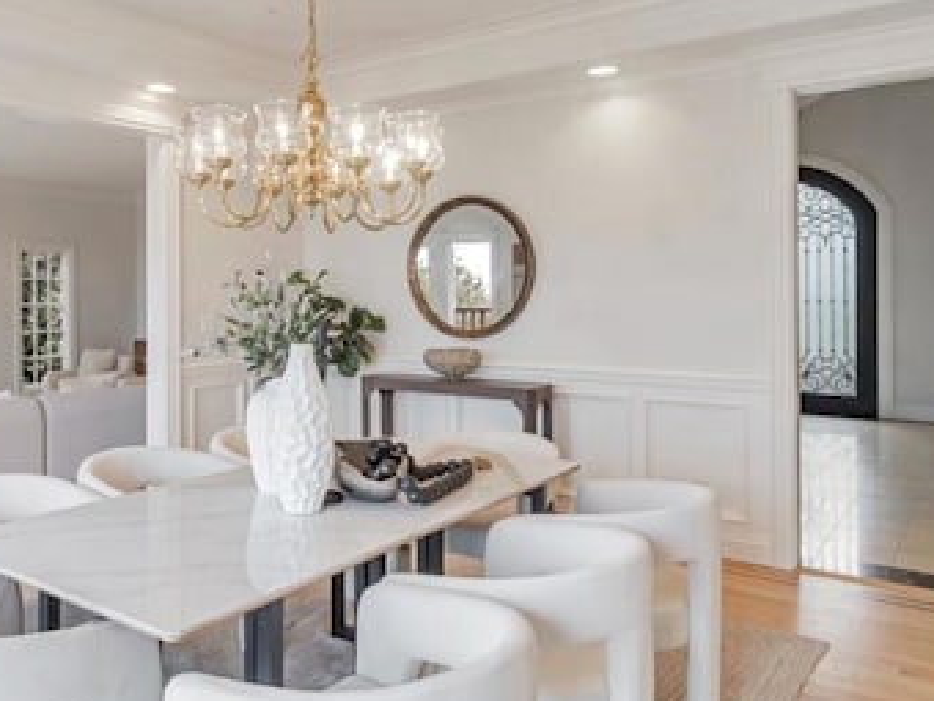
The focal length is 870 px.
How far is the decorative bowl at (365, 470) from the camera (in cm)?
251.6
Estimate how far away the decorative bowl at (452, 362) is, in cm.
496.5
